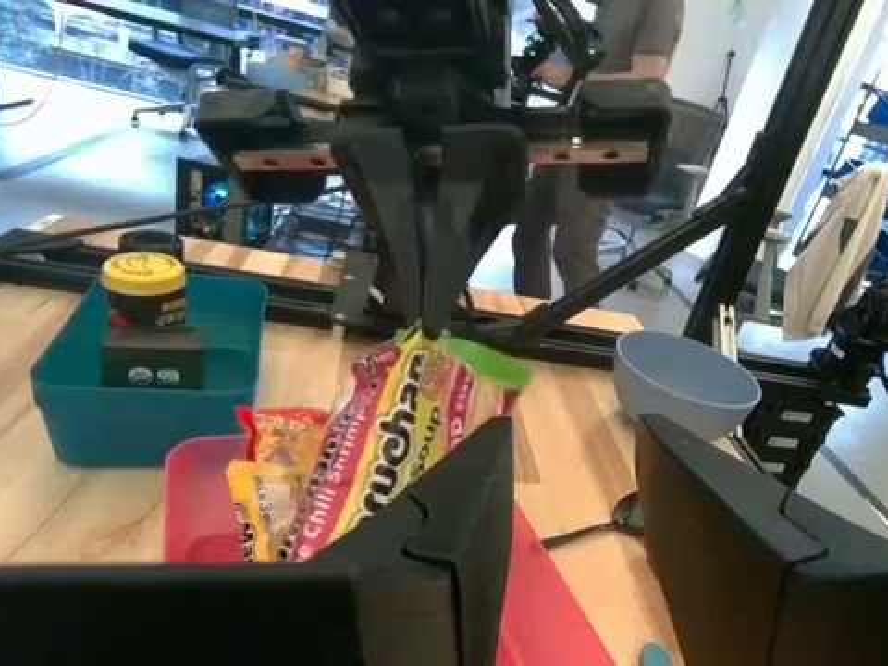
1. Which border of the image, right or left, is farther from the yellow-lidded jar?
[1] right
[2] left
1
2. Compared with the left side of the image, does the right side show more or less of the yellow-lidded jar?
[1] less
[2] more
1
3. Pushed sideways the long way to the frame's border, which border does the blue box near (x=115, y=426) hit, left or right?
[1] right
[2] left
1
